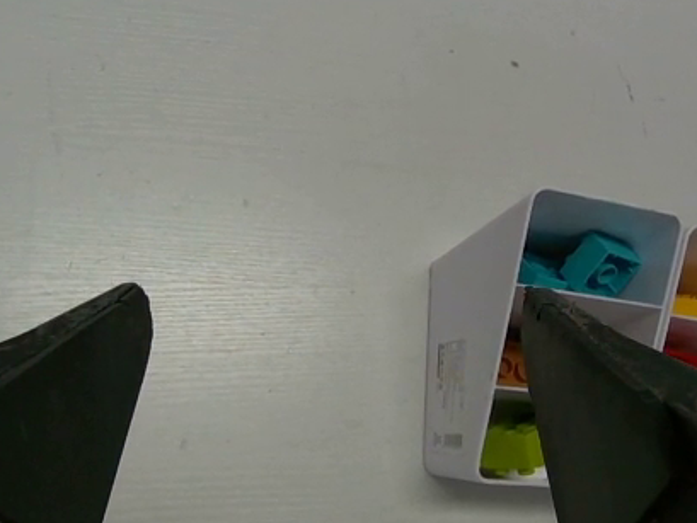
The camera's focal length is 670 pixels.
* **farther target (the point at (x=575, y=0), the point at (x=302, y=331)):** The point at (x=575, y=0)
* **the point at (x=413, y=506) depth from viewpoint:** 16 inches
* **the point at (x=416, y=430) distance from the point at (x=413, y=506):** 2 inches
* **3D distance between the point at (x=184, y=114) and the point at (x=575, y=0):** 14 inches
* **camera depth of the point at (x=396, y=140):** 19 inches
